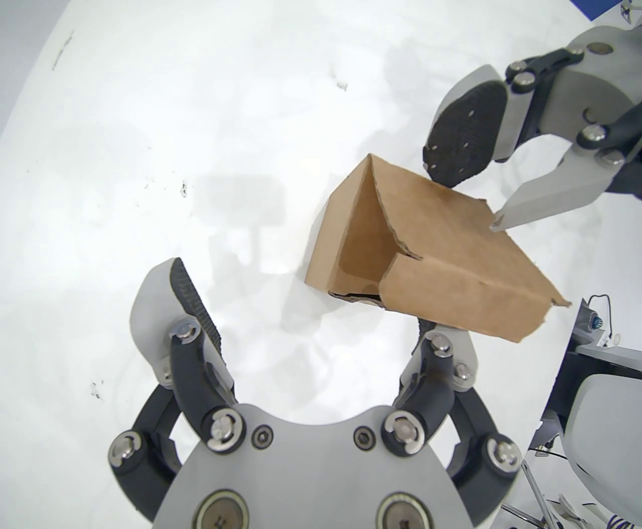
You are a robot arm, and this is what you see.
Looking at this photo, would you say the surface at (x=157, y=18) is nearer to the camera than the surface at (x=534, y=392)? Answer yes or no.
Yes
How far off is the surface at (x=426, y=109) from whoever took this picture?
217 mm
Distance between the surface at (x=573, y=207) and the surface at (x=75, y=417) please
338 mm
